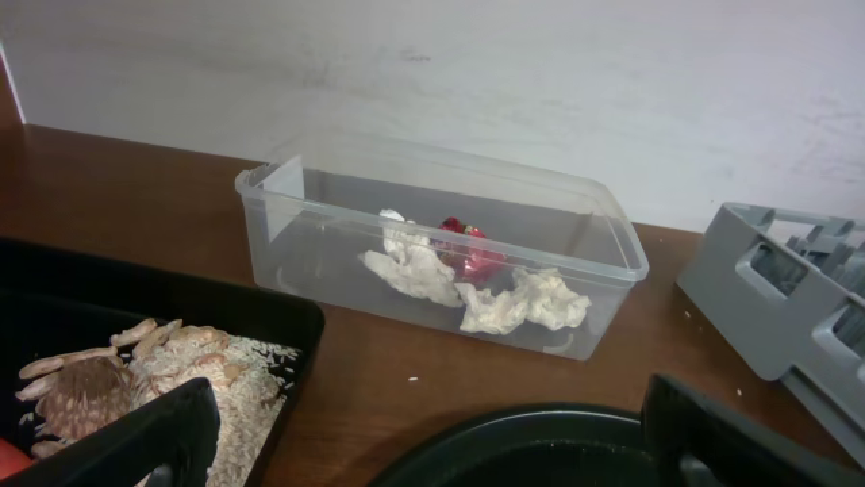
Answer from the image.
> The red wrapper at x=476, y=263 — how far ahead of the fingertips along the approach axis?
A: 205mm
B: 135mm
A
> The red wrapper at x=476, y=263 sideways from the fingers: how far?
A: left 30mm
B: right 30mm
B
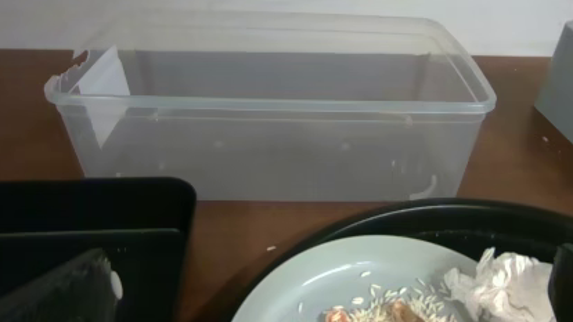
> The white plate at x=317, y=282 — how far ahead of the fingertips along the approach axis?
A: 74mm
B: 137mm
B
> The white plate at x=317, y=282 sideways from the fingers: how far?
Left 11mm.
